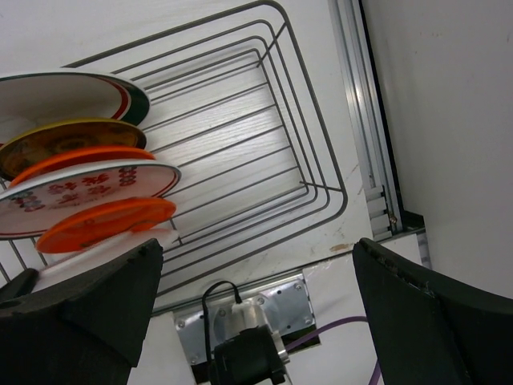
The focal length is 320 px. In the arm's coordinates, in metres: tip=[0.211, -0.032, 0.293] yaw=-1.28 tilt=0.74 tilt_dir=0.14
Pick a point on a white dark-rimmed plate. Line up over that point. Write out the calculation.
White dark-rimmed plate: at (45, 200)
Where the gripper would land: (227, 187)
Gap right in the image ~ -0.187 m
Gap up in the image ~ 0.001 m
Image right, in the arm's axes = (cos(yaw), sin(yaw)) = (cos(-1.28), sin(-1.28)) = (0.287, -0.958)
Image up, in the arm's axes = (-sin(yaw), cos(yaw)) = (0.958, 0.287)
Move = gap right * image right + gap up * image up = -0.187 * (0.287, -0.958) + 0.001 * (0.958, 0.287) = (-0.053, 0.179) m
Target = tip + move = (0.211, -0.032) + (-0.053, 0.179) = (0.158, 0.147) m
Length of the move = sqrt((-0.053)**2 + 0.179**2) = 0.187 m
Lined up already (within 0.02 m)? 0.187 >= 0.02, so no
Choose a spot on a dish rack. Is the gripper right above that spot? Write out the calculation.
Dish rack: at (234, 118)
Where the gripper would land: (227, 187)
Gap right in the image ~ 0.012 m
Gap up in the image ~ 0.097 m
Image right, in the arm's axes = (cos(yaw), sin(yaw)) = (cos(-1.28), sin(-1.28)) = (0.287, -0.958)
Image up, in the arm's axes = (-sin(yaw), cos(yaw)) = (0.958, 0.287)
Move = gap right * image right + gap up * image up = 0.012 * (0.287, -0.958) + 0.097 * (0.958, 0.287) = (0.096, 0.016) m
Target = tip + move = (0.211, -0.032) + (0.096, 0.016) = (0.307, -0.016) m
Length of the move = sqrt(0.096**2 + 0.016**2) = 0.097 m
Lined up (within 0.02 m)? 0.097 >= 0.02, so no
